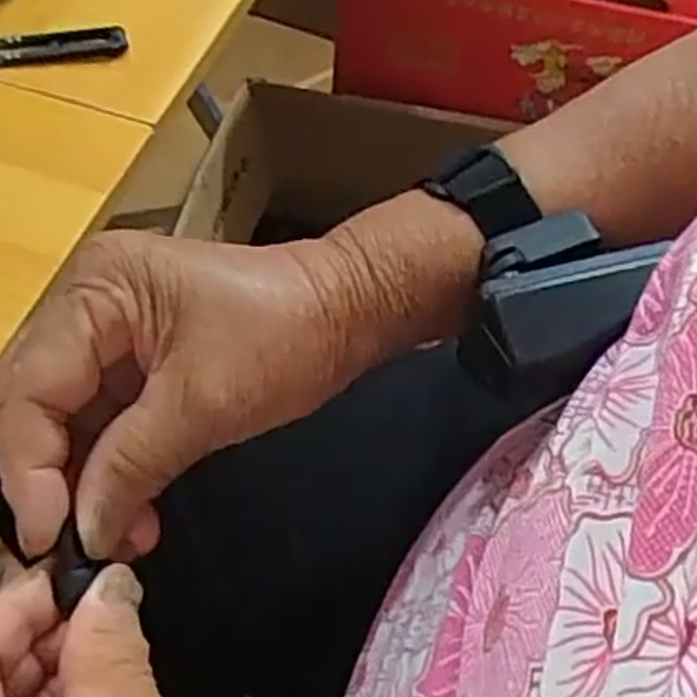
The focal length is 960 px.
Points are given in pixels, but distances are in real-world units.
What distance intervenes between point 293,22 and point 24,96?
2.808 feet

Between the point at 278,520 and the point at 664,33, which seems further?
the point at 664,33

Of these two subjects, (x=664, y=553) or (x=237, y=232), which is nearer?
(x=664, y=553)

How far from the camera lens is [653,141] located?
30.2 centimetres

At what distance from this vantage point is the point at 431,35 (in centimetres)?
90.8

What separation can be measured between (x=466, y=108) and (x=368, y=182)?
13.3 cm

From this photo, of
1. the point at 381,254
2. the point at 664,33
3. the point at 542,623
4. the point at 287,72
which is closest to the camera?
the point at 542,623

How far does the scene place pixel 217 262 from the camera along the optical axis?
11.09 inches

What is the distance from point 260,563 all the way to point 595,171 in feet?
0.852

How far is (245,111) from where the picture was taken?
0.966 metres

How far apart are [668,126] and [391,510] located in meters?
0.250

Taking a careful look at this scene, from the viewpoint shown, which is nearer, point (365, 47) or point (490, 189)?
point (490, 189)

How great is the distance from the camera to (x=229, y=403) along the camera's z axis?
0.266 m

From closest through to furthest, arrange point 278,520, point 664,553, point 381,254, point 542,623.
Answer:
point 664,553 → point 542,623 → point 381,254 → point 278,520

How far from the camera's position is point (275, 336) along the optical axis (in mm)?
274

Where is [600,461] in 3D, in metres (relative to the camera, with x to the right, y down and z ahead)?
(0.061, 0.027, 0.232)

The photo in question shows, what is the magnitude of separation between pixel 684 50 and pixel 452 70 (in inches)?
25.13

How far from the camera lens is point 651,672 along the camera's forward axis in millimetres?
185

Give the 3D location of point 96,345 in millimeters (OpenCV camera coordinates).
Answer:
(-70, -1, 264)

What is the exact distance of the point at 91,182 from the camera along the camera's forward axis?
0.488 m

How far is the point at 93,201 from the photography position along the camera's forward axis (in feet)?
1.581

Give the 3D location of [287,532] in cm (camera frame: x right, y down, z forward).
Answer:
(-3.1, 9.1, 47.3)

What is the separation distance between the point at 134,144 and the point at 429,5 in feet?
1.554
